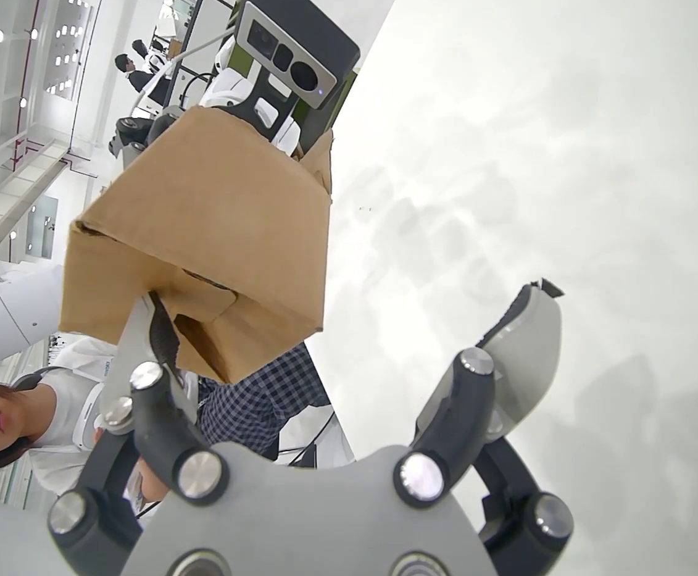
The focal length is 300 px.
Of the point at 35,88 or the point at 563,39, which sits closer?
the point at 563,39

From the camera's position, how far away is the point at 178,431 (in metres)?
0.06

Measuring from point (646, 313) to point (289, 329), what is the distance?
0.25 meters

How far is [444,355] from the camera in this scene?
0.32 m

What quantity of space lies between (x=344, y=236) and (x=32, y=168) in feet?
23.29

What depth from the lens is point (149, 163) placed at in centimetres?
9.2

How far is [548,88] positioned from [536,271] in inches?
6.99

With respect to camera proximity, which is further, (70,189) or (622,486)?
(70,189)

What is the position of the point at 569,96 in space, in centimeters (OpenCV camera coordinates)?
(20.0, -17.2, 25.4)

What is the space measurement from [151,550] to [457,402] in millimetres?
68

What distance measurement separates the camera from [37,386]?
1.961 feet

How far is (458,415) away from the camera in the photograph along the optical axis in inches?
2.76

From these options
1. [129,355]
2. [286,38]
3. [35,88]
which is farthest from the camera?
[35,88]

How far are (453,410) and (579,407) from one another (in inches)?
8.76

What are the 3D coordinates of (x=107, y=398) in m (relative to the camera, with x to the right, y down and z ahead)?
(-0.068, 0.031, 0.076)

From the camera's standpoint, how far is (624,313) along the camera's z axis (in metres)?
0.21

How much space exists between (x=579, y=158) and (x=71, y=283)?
347 mm

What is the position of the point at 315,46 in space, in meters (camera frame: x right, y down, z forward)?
(-0.018, -0.132, 0.149)

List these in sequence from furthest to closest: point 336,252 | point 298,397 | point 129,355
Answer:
point 298,397, point 336,252, point 129,355

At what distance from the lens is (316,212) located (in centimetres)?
14.4

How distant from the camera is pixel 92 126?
15.217ft

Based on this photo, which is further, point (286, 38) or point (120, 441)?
point (286, 38)

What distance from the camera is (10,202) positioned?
403.6 centimetres
